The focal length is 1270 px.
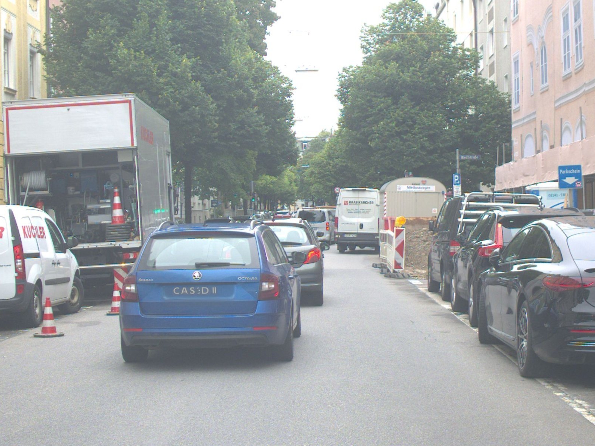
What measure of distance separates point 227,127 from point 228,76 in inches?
179

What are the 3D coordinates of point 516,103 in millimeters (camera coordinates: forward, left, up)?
(57444, -9838, 5328)

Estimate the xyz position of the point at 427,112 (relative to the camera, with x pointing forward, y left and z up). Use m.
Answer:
(56.67, -5.76, 4.88)

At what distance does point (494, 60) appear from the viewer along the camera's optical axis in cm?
7296

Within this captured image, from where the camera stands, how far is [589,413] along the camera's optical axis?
396 inches

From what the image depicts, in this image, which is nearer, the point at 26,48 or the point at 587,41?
the point at 587,41

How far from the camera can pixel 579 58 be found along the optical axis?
38977 mm

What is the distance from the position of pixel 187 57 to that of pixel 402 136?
17227 millimetres

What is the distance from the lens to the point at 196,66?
40.6 meters

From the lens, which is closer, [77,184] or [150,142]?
[150,142]

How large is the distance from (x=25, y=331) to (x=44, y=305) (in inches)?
17.0

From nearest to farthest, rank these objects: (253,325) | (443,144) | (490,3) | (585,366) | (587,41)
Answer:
(585,366)
(253,325)
(587,41)
(443,144)
(490,3)

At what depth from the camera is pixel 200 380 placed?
38.5 feet

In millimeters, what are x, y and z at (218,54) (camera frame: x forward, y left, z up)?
(45204, 2789, 5937)

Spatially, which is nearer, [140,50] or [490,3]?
[140,50]

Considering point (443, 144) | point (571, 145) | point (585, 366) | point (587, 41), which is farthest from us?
point (443, 144)

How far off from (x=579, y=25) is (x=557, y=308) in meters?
29.1

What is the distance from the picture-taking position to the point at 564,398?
1074 cm

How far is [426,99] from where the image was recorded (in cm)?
5823

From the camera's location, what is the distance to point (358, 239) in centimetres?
5150

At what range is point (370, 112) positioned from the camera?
57593mm

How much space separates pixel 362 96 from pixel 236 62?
16189 mm

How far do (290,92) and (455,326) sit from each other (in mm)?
37162
